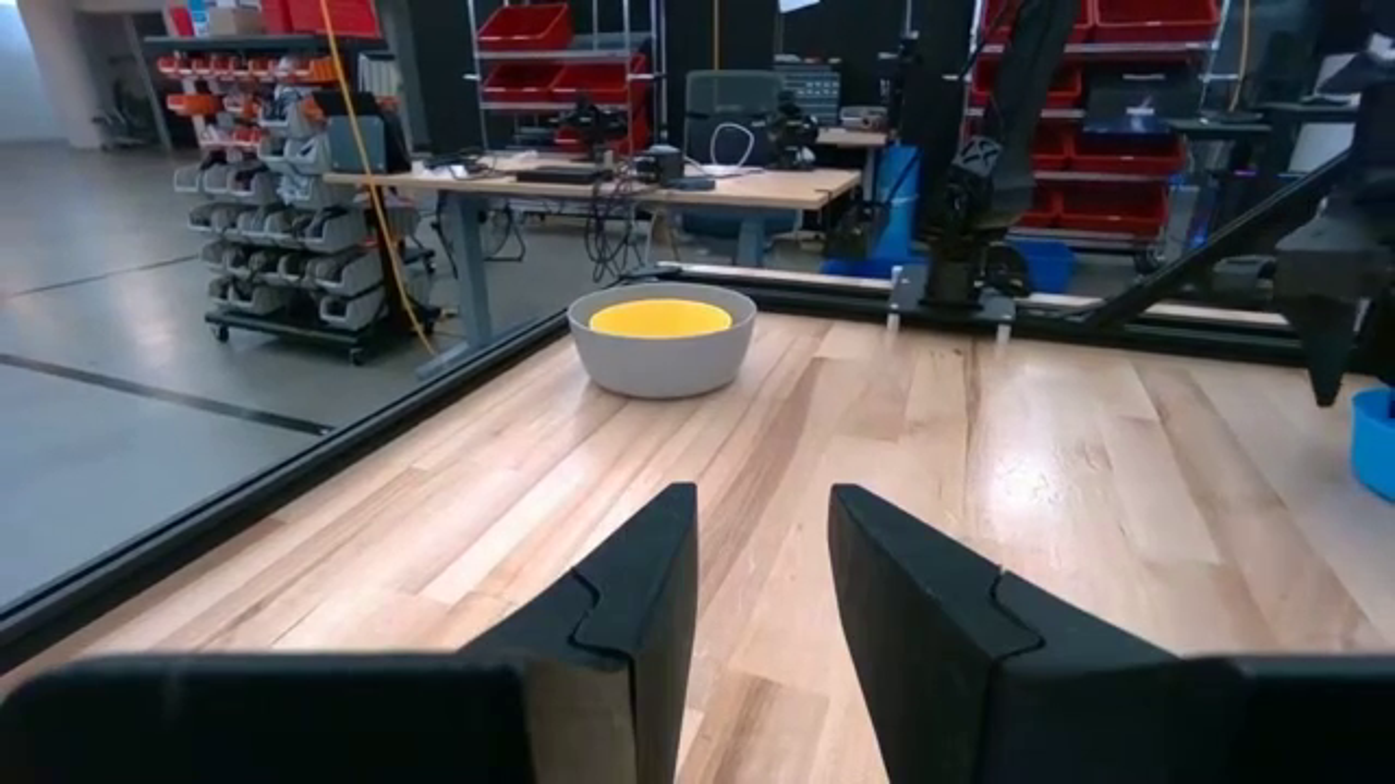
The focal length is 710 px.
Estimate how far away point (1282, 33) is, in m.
3.24
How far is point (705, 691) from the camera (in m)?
0.30
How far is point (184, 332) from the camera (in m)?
3.30
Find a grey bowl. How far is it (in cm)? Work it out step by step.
Location: (661, 345)
Edges: (574, 340), (750, 340)
Span in the image = 750 − 574 = 176 px
Real span ≈ 14.5 cm
Depth = focal length × real span / span in the image = 710 × 14.5 / 176 = 58.5 cm
